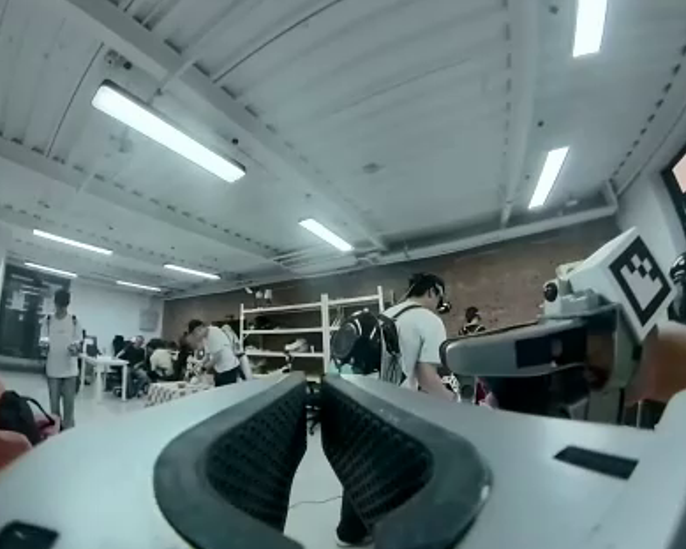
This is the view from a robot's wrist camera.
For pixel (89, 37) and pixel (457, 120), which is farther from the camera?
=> Pixel (457, 120)
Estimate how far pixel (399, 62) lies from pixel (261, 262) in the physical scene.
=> About 4.07 meters
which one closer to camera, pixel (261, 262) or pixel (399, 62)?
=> Pixel (399, 62)
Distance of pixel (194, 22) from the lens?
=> About 0.93 meters
